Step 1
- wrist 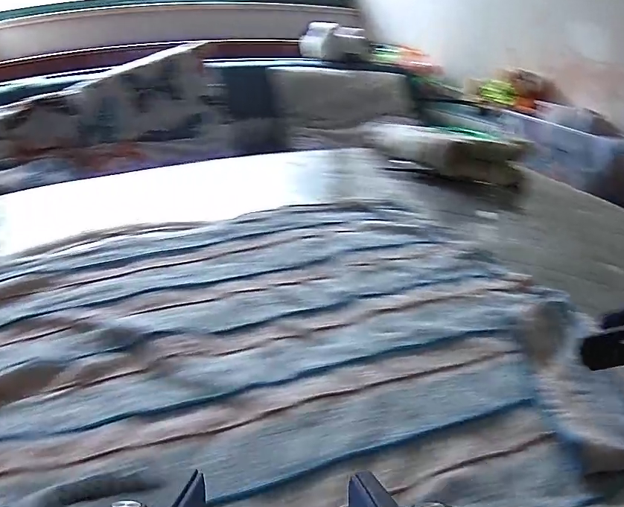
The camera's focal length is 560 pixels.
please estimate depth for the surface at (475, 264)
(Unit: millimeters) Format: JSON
{"value_mm": 418}
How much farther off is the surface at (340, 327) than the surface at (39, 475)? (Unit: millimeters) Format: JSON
{"value_mm": 129}
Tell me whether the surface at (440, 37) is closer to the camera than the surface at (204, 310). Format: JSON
{"value": false}
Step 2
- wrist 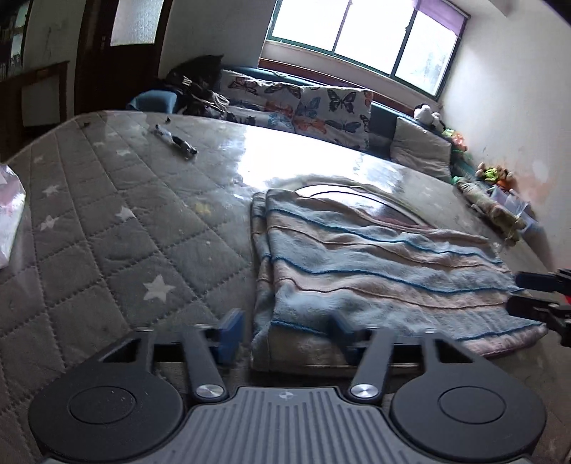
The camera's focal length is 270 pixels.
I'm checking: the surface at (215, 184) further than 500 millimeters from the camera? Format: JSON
{"value": false}
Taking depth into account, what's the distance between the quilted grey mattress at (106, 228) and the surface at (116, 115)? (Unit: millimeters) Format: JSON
{"value_mm": 403}
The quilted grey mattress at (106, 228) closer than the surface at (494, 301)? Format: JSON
{"value": true}
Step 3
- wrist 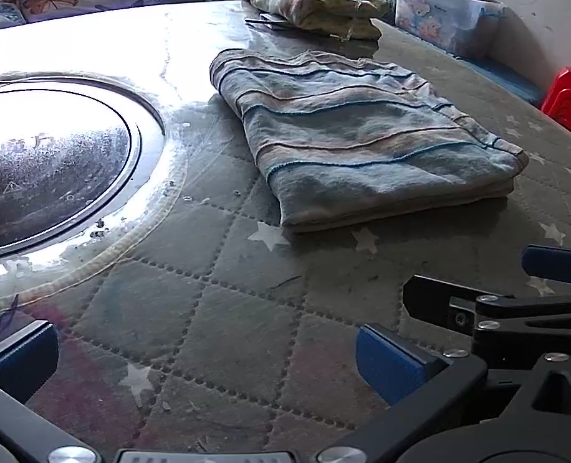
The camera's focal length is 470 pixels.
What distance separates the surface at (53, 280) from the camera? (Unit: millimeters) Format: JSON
{"value_mm": 220}
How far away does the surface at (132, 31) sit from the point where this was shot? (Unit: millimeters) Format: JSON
{"value_mm": 523}
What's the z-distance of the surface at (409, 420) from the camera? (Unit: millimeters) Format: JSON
{"value_mm": 74}
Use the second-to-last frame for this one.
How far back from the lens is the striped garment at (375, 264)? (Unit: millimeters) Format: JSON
{"value_mm": 241}
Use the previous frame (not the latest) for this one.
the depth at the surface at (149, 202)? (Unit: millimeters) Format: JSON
{"value_mm": 242}
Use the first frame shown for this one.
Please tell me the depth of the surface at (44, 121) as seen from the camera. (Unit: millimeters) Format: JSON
{"value_mm": 1746}
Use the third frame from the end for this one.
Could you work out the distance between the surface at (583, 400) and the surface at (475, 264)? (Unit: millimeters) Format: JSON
{"value_mm": 169}
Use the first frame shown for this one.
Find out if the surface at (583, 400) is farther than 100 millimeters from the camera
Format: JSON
{"value": true}
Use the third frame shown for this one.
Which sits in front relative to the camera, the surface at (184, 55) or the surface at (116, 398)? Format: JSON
{"value": "surface at (116, 398)"}
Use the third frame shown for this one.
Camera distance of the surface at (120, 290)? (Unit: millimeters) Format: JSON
{"value_mm": 224}
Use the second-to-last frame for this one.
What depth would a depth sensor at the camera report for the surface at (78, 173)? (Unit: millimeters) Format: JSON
{"value_mm": 247}
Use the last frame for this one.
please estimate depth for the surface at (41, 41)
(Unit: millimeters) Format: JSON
{"value_mm": 476}
